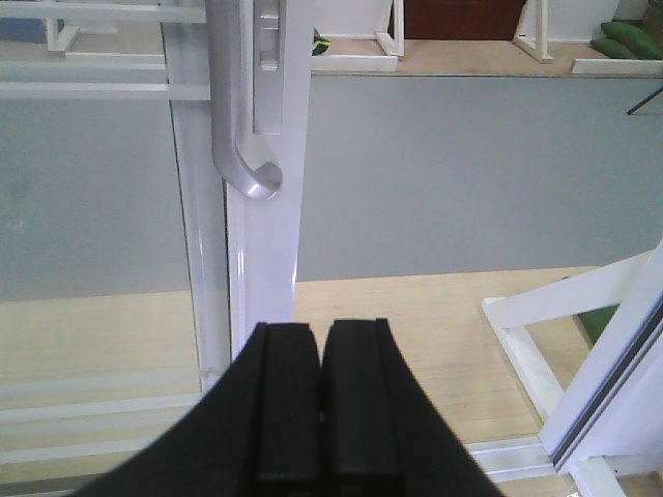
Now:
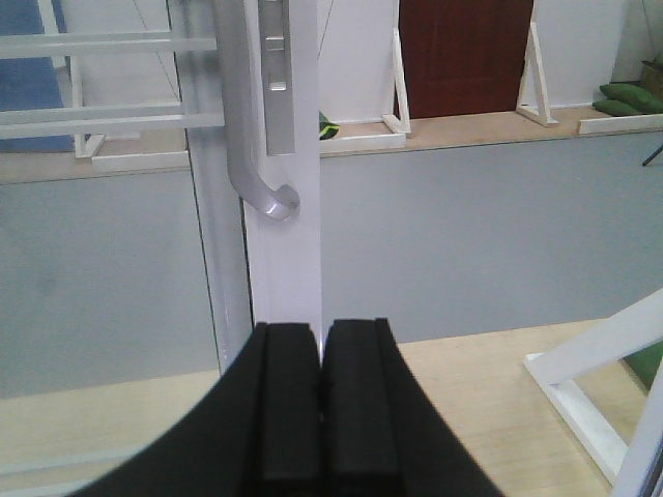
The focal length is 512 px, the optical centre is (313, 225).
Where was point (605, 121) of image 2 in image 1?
[600, 62]
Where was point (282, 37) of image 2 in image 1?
[277, 16]
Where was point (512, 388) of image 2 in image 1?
[467, 328]
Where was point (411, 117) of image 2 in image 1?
[406, 37]
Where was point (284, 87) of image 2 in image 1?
[275, 67]
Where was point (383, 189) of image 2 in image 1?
[369, 117]
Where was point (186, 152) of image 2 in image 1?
[170, 123]
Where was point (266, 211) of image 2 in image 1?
[248, 192]
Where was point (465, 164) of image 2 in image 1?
[454, 95]
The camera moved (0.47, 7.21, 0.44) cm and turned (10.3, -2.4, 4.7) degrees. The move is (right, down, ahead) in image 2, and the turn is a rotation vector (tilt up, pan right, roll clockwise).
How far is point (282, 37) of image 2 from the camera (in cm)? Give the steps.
Match in image 1: (277, 16)
Lens distortion: small
Corrected for the turn = (277, 16) rotated by (-10.3, 2.4, -4.7) degrees = (287, 120)
Disparity in y = 120 - 37 = 83 px
Pixels from centre = 120 - 225 = -105 px
Depth = (focal length * move down - pixels from centre * move ahead) / disparity = (512 * 7.21 - (-105) * 0.44) / 83 = (3691.52 - (-46.2)) / 83 = 3737.72 / 83 = 45.0 cm
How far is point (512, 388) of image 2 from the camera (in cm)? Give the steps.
Match in image 1: (467, 328)
Lens distortion: small
Corrected for the turn = (467, 328) rotated by (-10.3, 2.4, -4.7) degrees = (512, 416)
Disparity in y = 416 - 388 = 28 px
Pixels from centre = 416 - 225 = 191 px
Depth = (focal length * move down - pixels from centre * move ahead) / disparity = (512 * 7.21 - 191 * 0.44) / 28 = (3691.52 - 84.04) / 28 = 3607.48 / 28 = 128.8 cm
